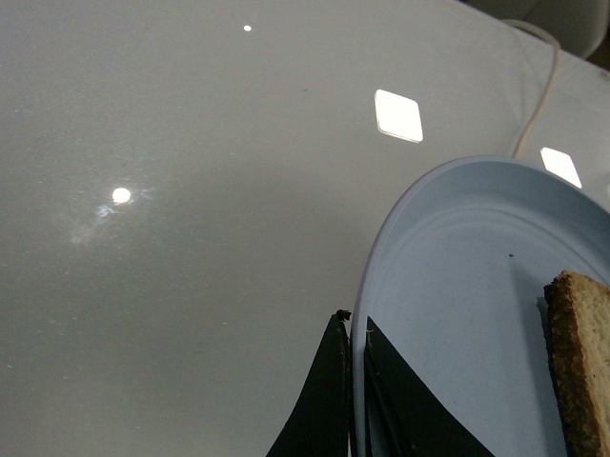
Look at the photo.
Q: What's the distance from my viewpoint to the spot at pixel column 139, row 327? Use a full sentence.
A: The spot at pixel column 139, row 327 appears at a camera distance of 218 millimetres.
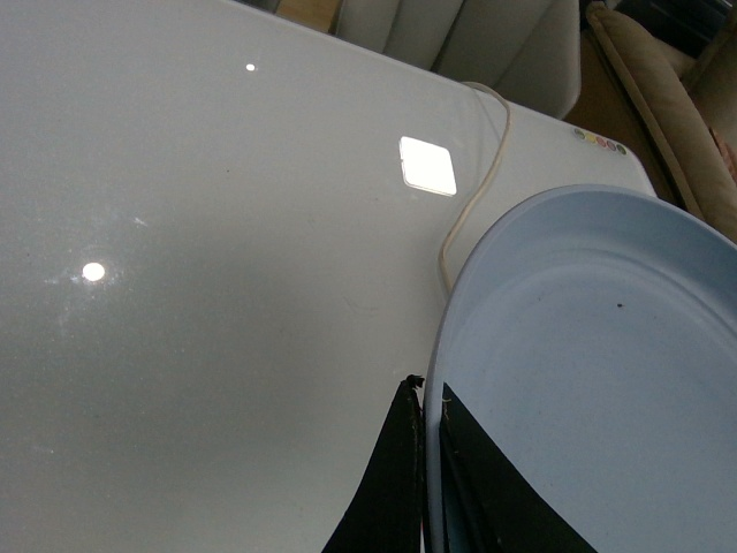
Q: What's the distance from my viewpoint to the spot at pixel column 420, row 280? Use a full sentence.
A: The spot at pixel column 420, row 280 appears at a camera distance of 472 millimetres.
